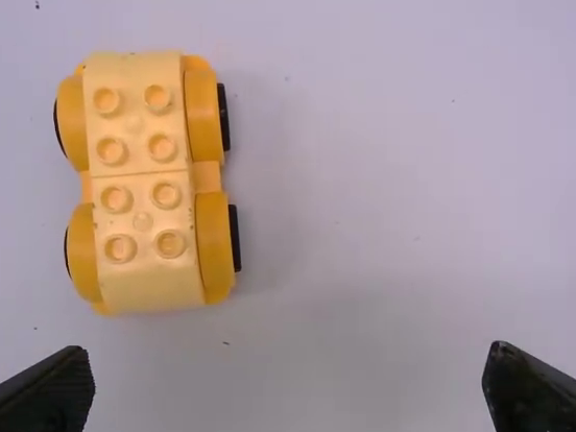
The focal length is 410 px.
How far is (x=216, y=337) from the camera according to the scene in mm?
171

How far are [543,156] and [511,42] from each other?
56 millimetres

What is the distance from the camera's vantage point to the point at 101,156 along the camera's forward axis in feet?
0.429

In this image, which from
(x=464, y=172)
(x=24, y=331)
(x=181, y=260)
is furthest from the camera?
(x=464, y=172)

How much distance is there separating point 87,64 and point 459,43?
16.1cm

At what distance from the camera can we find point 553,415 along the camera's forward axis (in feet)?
0.234

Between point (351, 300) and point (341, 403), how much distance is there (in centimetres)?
4.5

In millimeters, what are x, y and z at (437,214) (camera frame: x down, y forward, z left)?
(-1, 185, -68)

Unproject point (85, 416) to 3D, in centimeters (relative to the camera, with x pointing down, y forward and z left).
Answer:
(4.6, 9.2, 4.7)

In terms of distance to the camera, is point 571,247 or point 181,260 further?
point 571,247

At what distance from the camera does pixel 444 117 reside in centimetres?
18.8

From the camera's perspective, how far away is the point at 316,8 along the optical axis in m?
0.184

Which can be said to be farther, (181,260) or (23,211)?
(23,211)

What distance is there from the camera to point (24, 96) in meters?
0.167

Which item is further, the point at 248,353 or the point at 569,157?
the point at 569,157

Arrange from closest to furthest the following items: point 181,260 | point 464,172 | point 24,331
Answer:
1. point 181,260
2. point 24,331
3. point 464,172

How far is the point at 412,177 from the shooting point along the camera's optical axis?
0.607 ft

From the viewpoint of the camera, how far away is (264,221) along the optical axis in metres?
0.176

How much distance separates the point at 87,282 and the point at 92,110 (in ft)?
0.184

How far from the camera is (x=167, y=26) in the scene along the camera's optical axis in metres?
0.175

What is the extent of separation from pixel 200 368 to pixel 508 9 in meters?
0.217

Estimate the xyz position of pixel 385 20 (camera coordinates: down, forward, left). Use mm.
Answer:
(-90, 187, -45)

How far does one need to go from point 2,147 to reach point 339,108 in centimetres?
14.2
